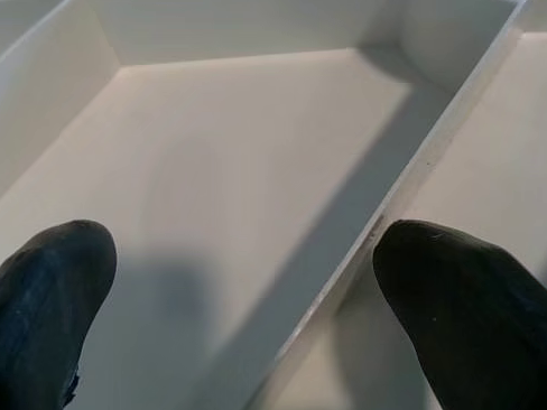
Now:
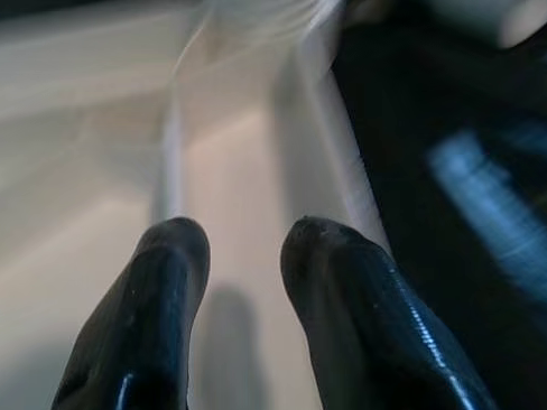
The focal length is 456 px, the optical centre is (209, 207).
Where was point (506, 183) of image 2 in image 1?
out of view
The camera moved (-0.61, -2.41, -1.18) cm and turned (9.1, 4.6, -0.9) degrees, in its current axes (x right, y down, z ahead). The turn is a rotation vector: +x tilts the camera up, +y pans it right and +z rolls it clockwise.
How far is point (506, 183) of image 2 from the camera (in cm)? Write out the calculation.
Same point in image 1: out of view, so can't triangulate
Depth: about 15.3 cm
